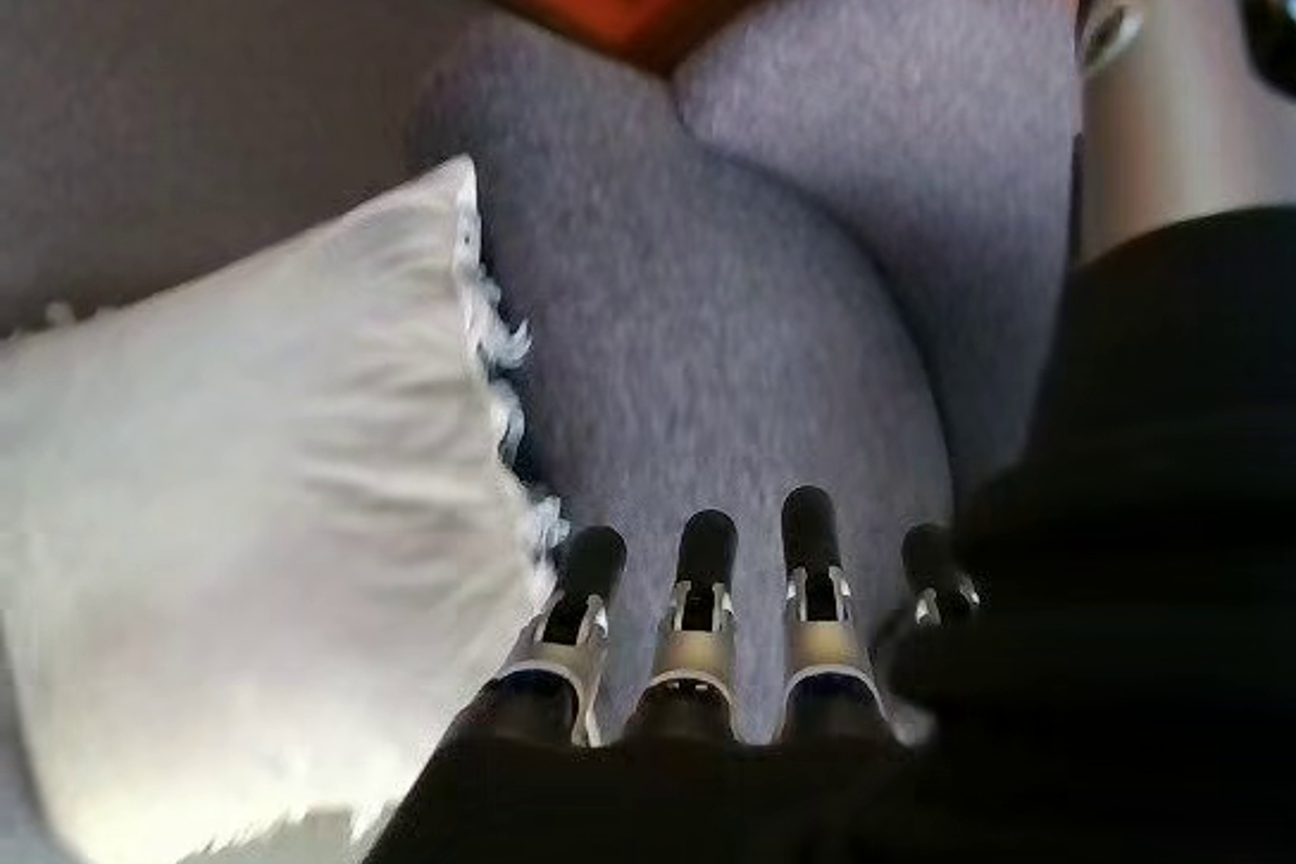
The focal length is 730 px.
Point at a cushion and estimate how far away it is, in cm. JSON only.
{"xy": [239, 508], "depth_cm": 38.8}
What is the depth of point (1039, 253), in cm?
87.2
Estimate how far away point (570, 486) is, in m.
0.478
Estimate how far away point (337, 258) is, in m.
0.436
